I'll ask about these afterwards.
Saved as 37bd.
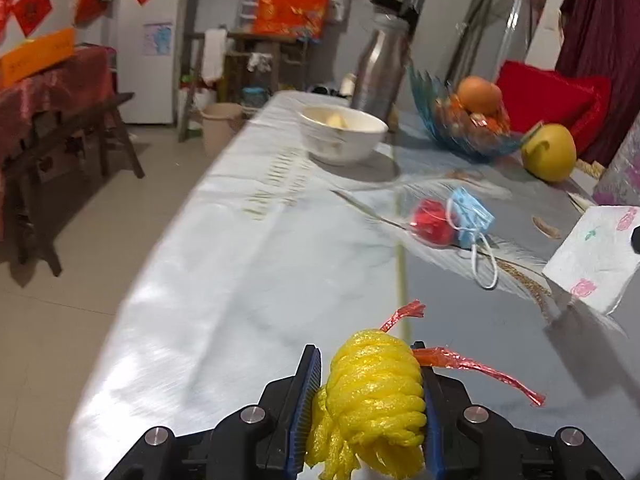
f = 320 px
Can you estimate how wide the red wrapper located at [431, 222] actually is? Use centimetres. approximately 4.4cm
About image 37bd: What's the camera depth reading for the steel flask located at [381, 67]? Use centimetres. approximately 42.3cm
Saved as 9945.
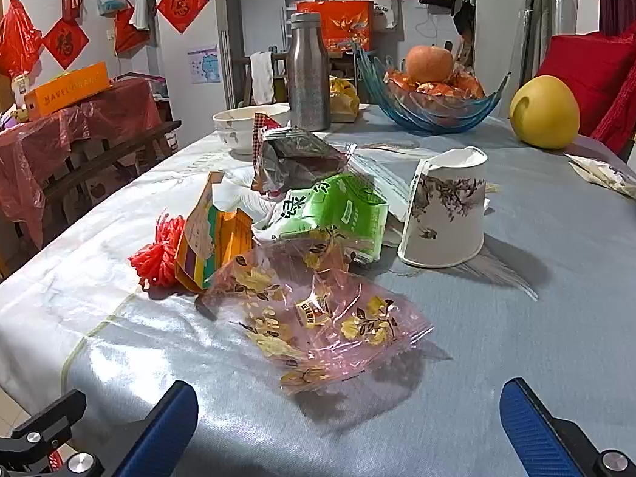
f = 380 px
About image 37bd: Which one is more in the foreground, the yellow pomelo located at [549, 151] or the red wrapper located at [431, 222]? the red wrapper
